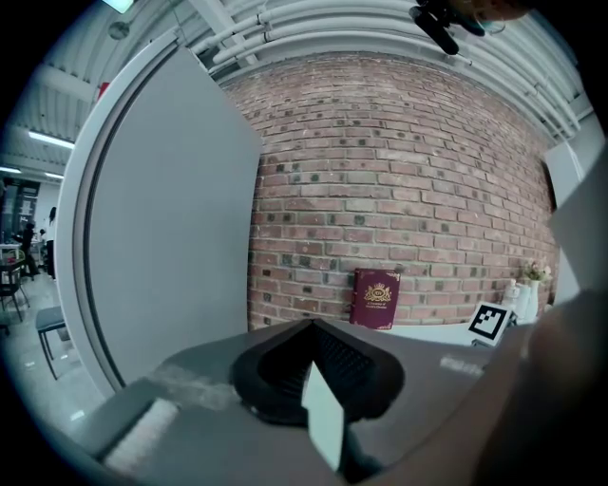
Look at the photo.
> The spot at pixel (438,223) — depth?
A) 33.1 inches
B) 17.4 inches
B)
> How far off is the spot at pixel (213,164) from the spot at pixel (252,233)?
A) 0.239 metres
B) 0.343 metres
B)
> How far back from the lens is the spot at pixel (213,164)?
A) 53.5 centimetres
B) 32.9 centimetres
B)
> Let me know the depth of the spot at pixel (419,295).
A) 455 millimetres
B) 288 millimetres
A)
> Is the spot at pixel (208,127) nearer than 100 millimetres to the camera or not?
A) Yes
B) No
B)
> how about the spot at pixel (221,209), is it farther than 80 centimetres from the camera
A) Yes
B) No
B)
